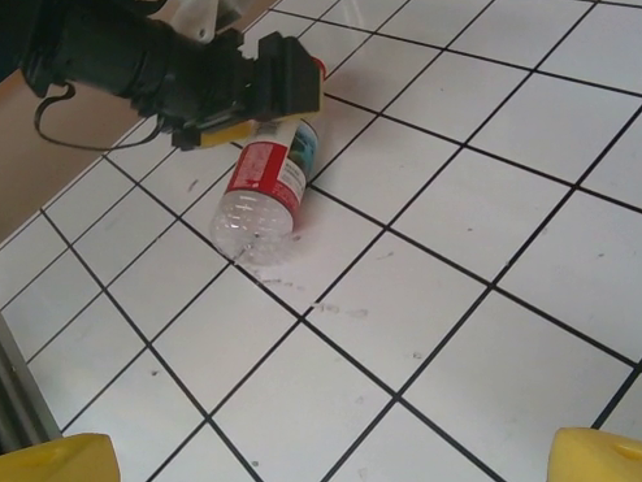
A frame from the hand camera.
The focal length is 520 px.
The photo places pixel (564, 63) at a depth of 17.8 inches.
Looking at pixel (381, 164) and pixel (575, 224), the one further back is pixel (381, 164).
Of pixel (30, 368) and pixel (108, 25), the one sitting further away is pixel (30, 368).
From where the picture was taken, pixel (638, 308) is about 12.0 inches away.
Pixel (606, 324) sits 12.1 inches from the camera.
